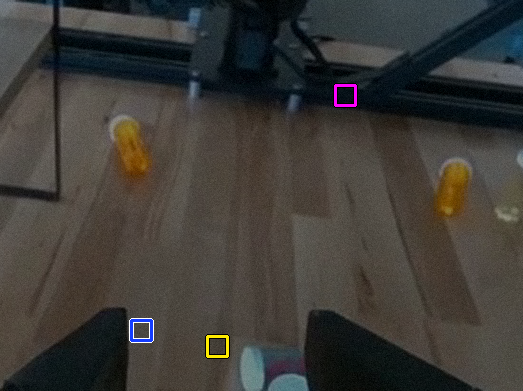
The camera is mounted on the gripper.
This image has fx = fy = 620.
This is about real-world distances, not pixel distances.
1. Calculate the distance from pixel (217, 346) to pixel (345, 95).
about 38 cm
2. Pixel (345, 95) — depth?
about 70 cm
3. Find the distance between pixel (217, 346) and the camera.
about 40 cm
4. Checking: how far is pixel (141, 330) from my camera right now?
about 40 cm
